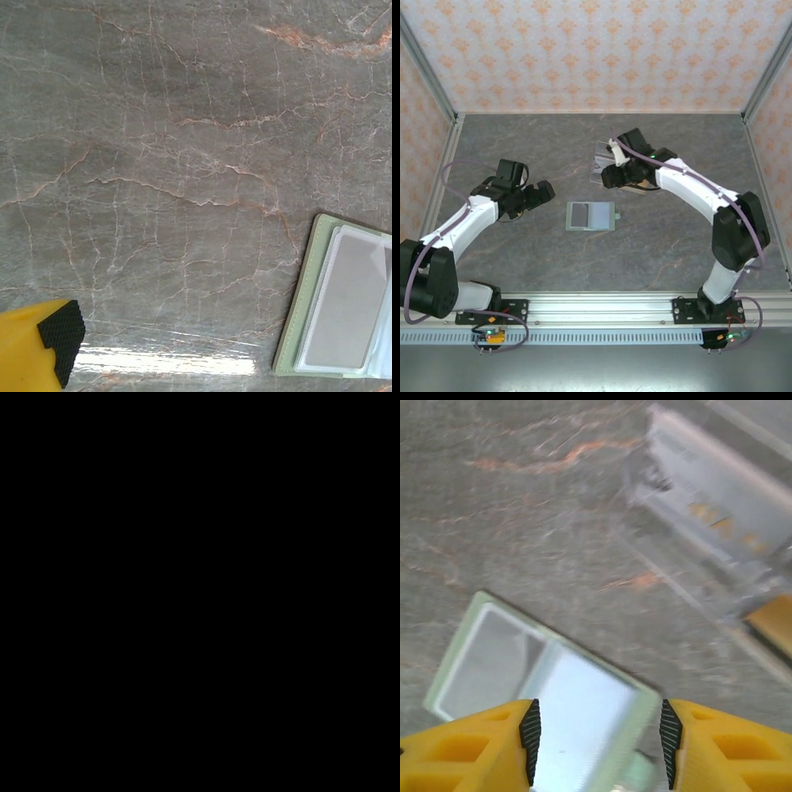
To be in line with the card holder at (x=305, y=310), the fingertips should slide 4.2 cm to the right.
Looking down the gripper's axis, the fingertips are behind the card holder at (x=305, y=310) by 8.2 cm.
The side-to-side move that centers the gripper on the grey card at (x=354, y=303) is 7.8 cm to the right.
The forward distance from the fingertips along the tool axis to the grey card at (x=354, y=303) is 9.3 cm.
